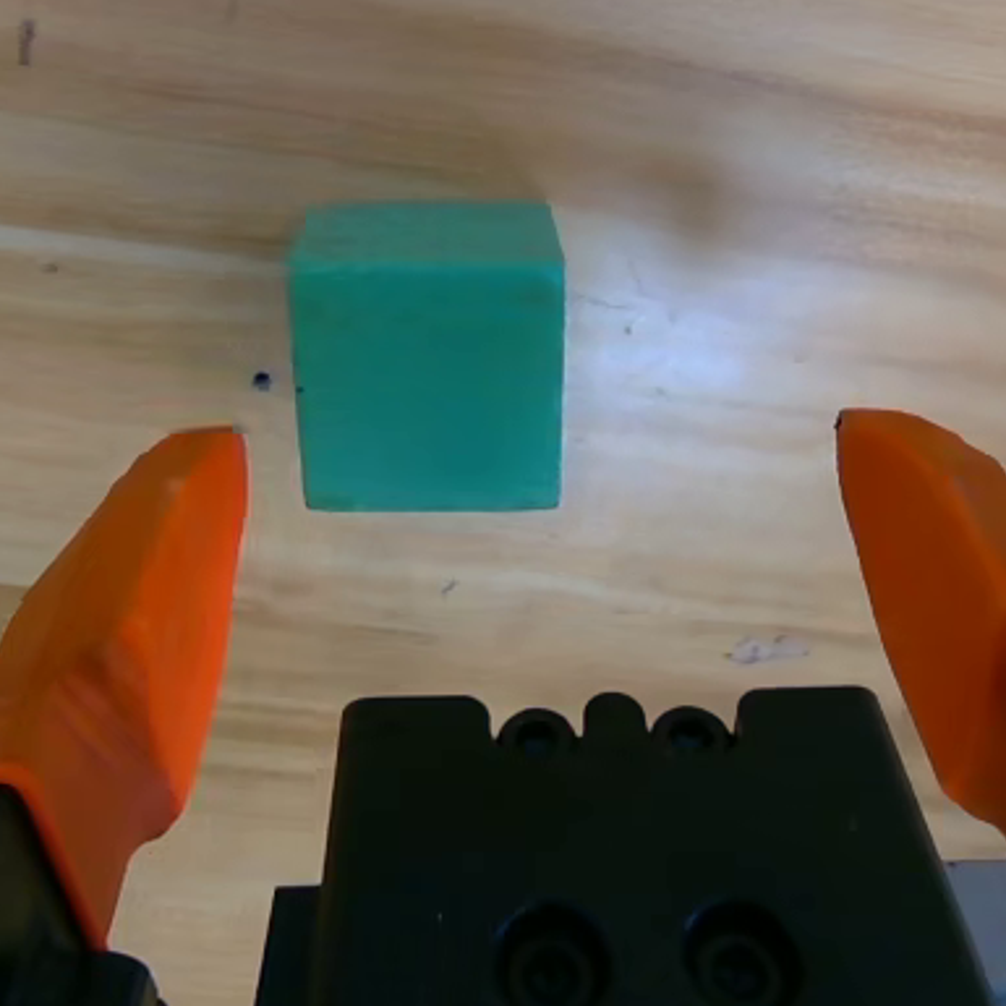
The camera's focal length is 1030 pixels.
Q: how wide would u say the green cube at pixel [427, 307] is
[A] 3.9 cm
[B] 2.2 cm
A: A
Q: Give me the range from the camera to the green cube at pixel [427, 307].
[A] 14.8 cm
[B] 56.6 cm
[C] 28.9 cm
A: A
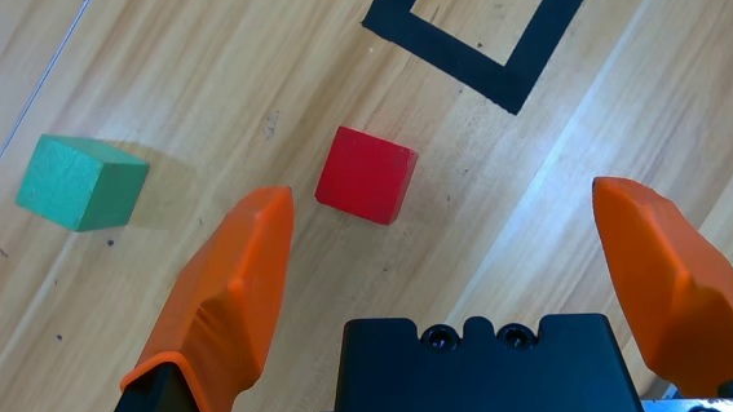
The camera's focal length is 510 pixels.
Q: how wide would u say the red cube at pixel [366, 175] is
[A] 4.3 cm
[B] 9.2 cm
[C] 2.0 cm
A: A
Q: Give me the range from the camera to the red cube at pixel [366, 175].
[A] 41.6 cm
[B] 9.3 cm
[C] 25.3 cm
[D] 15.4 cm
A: C
